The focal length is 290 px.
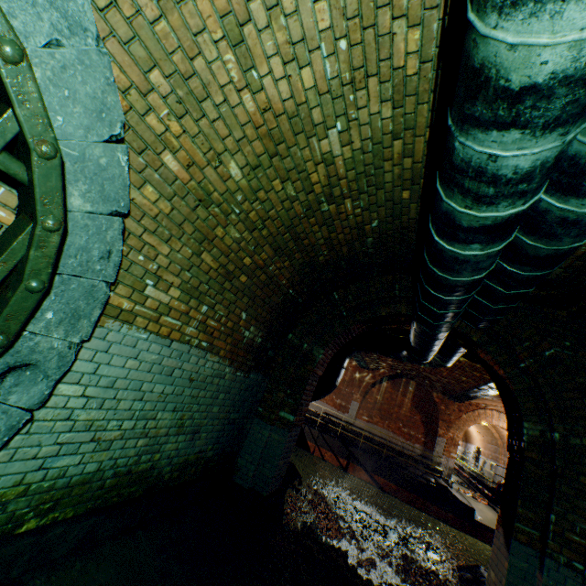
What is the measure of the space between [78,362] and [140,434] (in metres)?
1.18

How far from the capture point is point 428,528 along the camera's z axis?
13641 mm

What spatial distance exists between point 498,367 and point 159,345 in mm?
4740

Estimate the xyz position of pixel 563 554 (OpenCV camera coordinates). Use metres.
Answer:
(3.15, 3.04, 3.41)

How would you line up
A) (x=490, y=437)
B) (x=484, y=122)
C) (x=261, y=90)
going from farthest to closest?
(x=490, y=437) > (x=261, y=90) > (x=484, y=122)

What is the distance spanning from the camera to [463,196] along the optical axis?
1.84 metres

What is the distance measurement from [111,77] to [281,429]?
16.4ft

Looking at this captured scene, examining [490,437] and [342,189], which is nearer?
[342,189]

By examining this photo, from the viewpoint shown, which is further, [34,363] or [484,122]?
[34,363]

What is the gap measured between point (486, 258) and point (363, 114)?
5.17 ft

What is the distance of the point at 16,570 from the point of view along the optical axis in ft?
6.91

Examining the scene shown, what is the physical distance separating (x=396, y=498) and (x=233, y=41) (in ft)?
59.1

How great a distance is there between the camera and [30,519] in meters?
2.21

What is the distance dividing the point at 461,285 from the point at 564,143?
1649 millimetres

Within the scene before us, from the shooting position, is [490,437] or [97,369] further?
[490,437]

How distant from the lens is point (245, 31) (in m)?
1.84

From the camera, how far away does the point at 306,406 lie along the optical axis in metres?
5.52

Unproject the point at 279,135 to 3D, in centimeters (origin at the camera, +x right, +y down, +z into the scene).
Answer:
(-11, -134, 251)

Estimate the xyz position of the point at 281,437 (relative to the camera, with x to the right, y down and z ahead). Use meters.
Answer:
(-0.20, 2.46, 5.00)

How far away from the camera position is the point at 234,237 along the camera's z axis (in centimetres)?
311

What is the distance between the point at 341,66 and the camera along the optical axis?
213 centimetres

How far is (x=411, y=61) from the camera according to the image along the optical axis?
2094 mm

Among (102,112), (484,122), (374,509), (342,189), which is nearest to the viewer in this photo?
(484,122)
